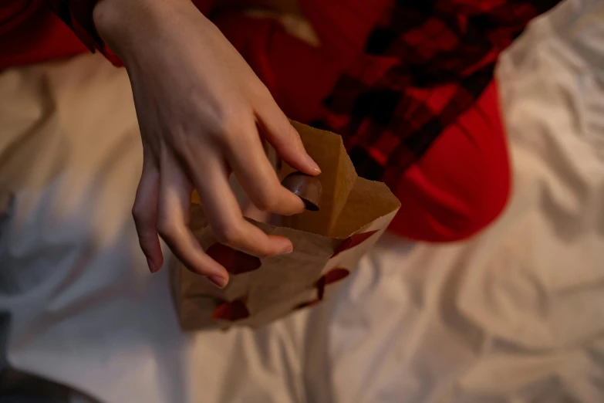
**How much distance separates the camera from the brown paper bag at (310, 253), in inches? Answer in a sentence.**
The estimated depth of the brown paper bag at (310, 253) from the camera is 17.5 in.

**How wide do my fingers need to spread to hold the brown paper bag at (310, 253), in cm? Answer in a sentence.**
The brown paper bag at (310, 253) measures 10.3 cm across.

